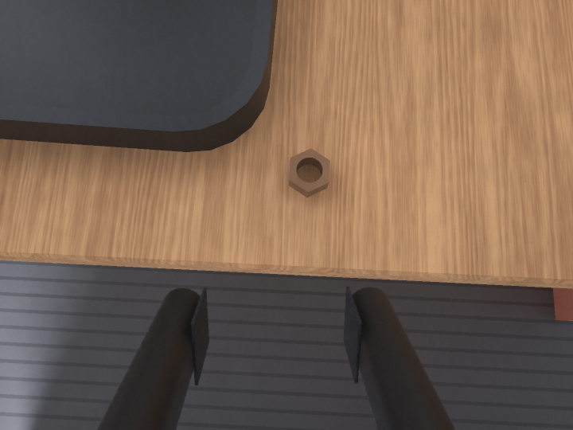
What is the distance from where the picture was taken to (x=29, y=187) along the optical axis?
0.214 meters

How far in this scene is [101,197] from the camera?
0.212m

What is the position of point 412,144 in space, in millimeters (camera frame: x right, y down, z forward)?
(64, -36, 218)

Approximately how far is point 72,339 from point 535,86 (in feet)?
3.069

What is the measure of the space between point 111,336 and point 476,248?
33.53 inches

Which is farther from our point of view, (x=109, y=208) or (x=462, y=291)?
(x=462, y=291)

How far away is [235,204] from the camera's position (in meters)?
0.211

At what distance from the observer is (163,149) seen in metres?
0.216

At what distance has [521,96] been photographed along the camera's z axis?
22.4 centimetres

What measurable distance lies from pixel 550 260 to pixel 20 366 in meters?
0.992

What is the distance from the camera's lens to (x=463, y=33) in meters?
0.232

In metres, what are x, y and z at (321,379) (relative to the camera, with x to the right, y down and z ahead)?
(0.070, 0.334, 0.866)

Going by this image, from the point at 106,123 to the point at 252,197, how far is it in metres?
0.075

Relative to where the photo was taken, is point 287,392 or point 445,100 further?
point 287,392

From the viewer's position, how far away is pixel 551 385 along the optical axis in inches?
33.91

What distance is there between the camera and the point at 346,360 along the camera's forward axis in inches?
34.40

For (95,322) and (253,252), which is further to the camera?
(95,322)
